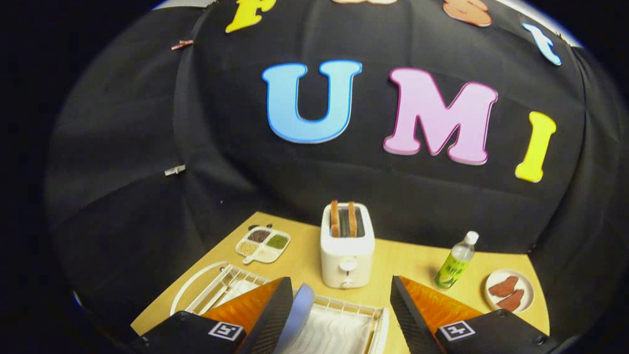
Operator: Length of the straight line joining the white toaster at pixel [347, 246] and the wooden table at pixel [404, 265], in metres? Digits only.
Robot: 0.246
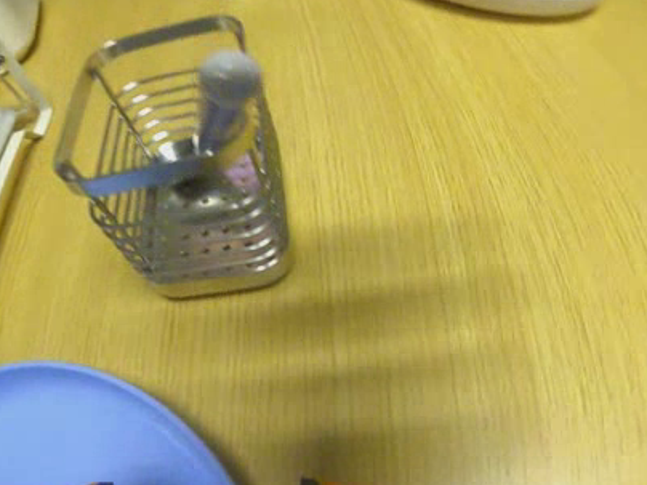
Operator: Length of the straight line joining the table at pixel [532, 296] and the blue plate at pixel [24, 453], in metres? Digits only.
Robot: 0.237
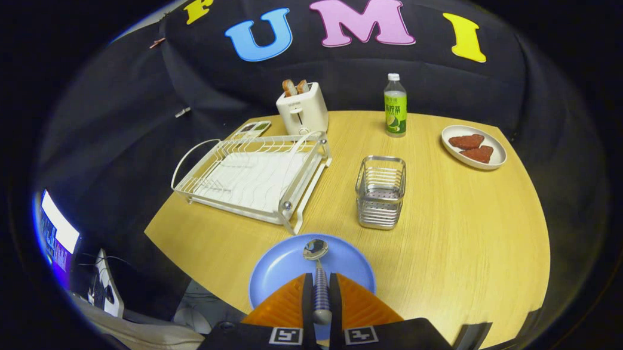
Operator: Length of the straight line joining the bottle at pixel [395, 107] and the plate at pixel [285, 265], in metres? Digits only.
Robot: 0.489
